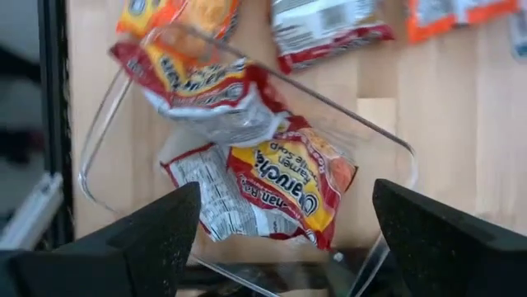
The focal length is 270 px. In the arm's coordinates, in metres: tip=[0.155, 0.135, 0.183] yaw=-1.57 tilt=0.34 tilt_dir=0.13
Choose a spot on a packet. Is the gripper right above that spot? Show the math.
Packet: pixel (293, 172)
Spot straight below the gripper: (282, 166)
Offset right in the picture ≈ 0.010 m
Offset up in the picture ≈ -0.005 m
Picture right, in the arm's axes = (cos(yaw), sin(yaw)) = (cos(-1.57), sin(-1.57)) = (0.001, -1.000)
Picture up, in the arm's axes = (-sin(yaw), cos(yaw)) = (1.000, 0.001)
Move = offset right · picture right + offset up · picture up = 0.010 · (0.001, -1.000) + (-0.005) · (1.000, 0.001) = (-0.005, -0.010) m
New position = tip + move = (0.155, 0.135) + (-0.005, -0.010) = (0.150, 0.125) m
Length of the move = √((-0.005)² + (-0.010)²) = 0.011 m
Lined up (within 0.02 m)? 0.011 < 0.02, so yes
